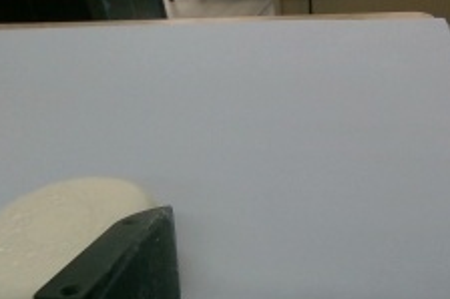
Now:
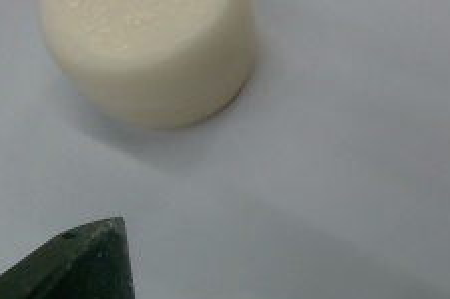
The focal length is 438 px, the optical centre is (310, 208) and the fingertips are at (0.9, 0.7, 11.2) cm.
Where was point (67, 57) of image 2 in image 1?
out of view
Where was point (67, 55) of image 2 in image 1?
out of view
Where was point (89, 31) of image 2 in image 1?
[13, 265]
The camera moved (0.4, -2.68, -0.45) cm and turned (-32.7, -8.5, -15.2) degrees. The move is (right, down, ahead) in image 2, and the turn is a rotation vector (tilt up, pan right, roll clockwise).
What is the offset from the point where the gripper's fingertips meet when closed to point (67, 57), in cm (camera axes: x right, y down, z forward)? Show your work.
Match in image 1: out of view, so can't triangulate
Depth by eye ≈ 12.5 cm
Right of the camera = (x - centre x) × depth / focal length = (67 - 310) × 12.5 / 438 = -6.9 cm
Down from the camera = (y - centre y) × depth / focal length = (57 - 208) × 12.5 / 438 = -4.3 cm
Offset = (right, down, depth) - fingertips = (-6.9, -4.3, 12.5) - (0.9, 0.7, 11.2) = (-7.8, -5.0, 1.3) cm
Between the fingers? no
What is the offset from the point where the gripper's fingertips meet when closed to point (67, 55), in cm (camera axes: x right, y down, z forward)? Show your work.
Match in image 1: out of view, so can't triangulate
Depth by eye ≈ 12.5 cm
Right of the camera = (x - centre x) × depth / focal length = (67 - 310) × 12.5 / 438 = -6.9 cm
Down from the camera = (y - centre y) × depth / focal length = (55 - 208) × 12.5 / 438 = -4.4 cm
Offset = (right, down, depth) - fingertips = (-6.9, -4.4, 12.5) - (0.9, 0.7, 11.2) = (-7.8, -5.1, 1.3) cm
Between the fingers? no
